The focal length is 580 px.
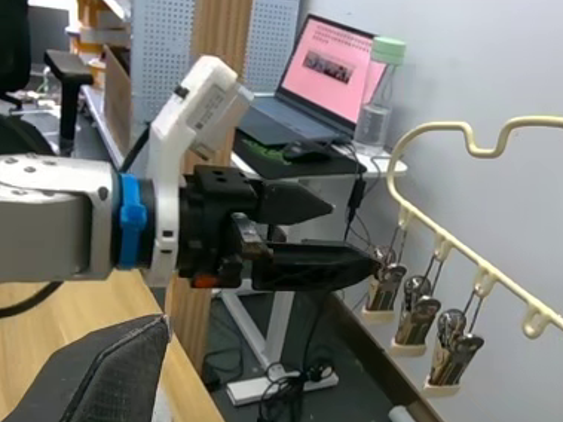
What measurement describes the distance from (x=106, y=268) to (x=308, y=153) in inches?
36.41

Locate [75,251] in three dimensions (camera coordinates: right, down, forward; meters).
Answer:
(-0.101, 0.020, 0.289)

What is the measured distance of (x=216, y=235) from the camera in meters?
0.315

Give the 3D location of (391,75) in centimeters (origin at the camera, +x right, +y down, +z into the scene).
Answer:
(25.9, -31.7, 138.0)

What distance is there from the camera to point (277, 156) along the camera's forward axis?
3.931 feet

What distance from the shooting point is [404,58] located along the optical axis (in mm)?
1425

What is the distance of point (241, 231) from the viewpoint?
30.7cm

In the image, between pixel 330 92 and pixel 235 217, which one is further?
pixel 330 92

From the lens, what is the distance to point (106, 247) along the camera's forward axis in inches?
11.63

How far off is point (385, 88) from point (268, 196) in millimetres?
1114

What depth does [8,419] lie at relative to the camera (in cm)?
6.8

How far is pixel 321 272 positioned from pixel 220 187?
74mm

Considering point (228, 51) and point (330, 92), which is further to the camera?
point (330, 92)

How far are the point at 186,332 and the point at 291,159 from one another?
0.588 m

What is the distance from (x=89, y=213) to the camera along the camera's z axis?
28.7 centimetres

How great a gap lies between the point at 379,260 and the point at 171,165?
133 millimetres

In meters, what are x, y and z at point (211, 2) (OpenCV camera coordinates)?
(-0.059, -0.177, 0.516)

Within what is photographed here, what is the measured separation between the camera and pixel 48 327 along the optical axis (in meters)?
0.588

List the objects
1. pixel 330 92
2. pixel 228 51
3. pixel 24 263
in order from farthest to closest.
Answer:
pixel 330 92
pixel 228 51
pixel 24 263

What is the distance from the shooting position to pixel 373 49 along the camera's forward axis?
1.357 meters

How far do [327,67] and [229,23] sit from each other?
94.7 centimetres

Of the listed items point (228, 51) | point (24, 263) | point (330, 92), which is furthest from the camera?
point (330, 92)
